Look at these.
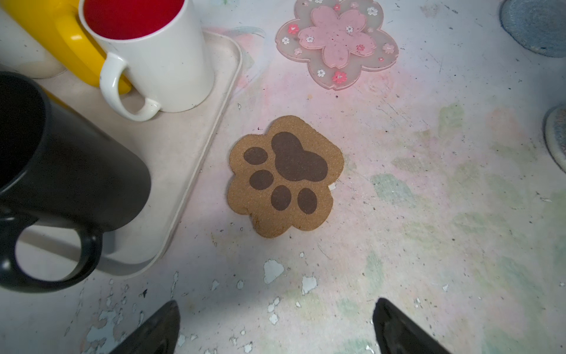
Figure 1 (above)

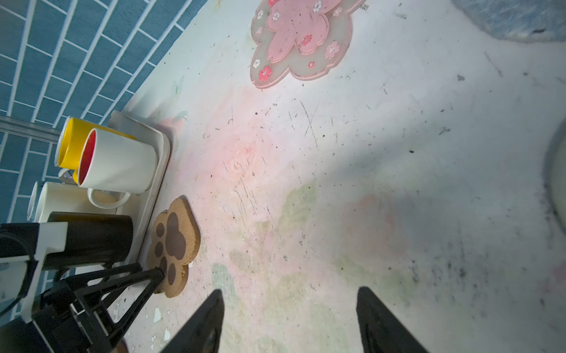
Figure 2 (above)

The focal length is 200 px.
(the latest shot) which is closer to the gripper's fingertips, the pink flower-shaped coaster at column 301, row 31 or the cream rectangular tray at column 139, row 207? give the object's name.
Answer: the pink flower-shaped coaster
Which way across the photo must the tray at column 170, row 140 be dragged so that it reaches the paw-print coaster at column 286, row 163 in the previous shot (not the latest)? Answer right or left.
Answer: right
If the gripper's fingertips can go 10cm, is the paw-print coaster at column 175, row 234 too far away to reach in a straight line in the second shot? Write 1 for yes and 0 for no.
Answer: 1
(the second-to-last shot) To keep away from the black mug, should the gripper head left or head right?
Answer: right
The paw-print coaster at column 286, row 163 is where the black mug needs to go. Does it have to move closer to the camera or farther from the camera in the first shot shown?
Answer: farther
